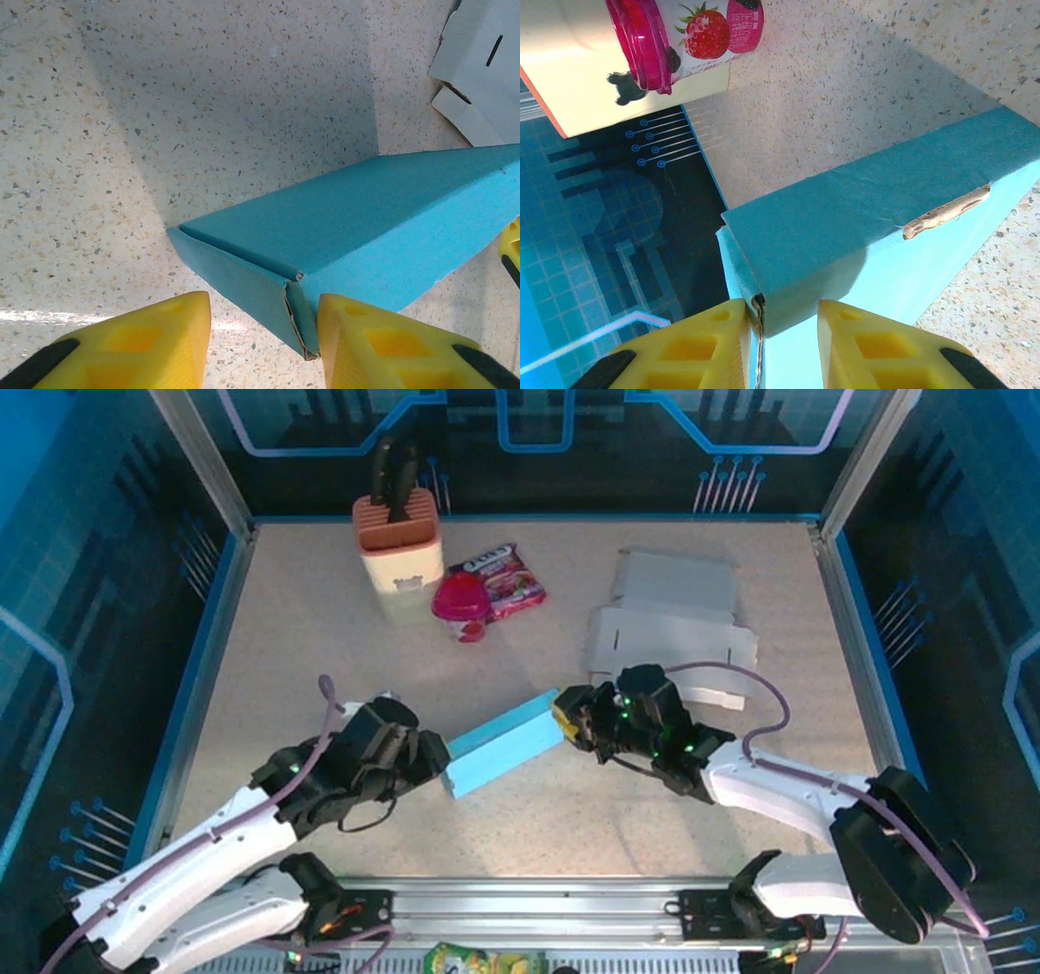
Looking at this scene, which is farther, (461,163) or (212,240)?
(461,163)

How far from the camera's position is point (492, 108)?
349 mm

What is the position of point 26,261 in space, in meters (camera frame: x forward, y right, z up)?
(0.166, -0.124, -0.036)

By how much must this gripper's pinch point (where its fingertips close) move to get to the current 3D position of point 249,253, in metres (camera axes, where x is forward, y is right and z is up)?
(0.029, -0.005, 0.011)

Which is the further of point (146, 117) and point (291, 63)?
point (291, 63)

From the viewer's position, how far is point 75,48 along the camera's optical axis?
172mm

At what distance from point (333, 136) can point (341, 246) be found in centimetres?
17.7

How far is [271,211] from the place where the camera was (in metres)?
0.175

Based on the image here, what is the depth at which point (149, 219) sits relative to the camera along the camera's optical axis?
197 millimetres

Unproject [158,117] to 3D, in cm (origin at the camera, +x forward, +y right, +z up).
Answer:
(19.6, -6.3, 4.7)

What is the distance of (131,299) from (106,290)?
1.6 centimetres

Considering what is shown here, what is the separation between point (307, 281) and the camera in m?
0.093

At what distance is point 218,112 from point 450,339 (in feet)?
0.614

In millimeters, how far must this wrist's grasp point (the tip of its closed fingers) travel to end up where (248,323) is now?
157

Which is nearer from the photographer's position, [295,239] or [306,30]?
[295,239]

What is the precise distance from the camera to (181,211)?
20.7 centimetres

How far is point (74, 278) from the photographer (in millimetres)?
178

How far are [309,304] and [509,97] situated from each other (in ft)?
1.329

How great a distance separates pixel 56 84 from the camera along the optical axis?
169mm

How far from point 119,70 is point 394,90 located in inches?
9.67

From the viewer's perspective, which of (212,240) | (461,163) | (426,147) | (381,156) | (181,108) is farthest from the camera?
(426,147)

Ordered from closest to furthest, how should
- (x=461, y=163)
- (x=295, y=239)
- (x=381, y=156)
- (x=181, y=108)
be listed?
(x=295, y=239) → (x=461, y=163) → (x=181, y=108) → (x=381, y=156)

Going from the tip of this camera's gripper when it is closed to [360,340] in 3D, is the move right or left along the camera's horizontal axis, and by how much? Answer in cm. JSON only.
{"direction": "right", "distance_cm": 1.9}

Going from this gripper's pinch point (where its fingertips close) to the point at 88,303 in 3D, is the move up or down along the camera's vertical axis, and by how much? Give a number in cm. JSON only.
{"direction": "down", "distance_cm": 2.9}

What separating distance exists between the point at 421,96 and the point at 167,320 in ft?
1.125

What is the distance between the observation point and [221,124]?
0.713ft

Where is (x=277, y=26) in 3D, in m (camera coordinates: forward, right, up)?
(0.236, 0.014, 0.125)
